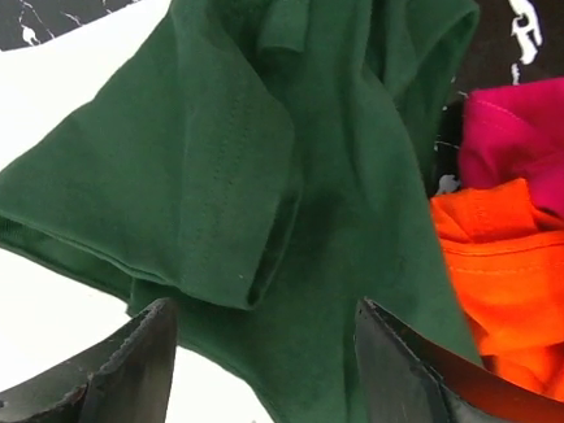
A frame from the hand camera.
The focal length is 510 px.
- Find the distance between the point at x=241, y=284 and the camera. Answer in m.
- 0.189 meters
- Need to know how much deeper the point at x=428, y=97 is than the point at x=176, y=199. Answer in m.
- 0.033 meters
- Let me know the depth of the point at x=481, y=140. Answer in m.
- 0.234 meters
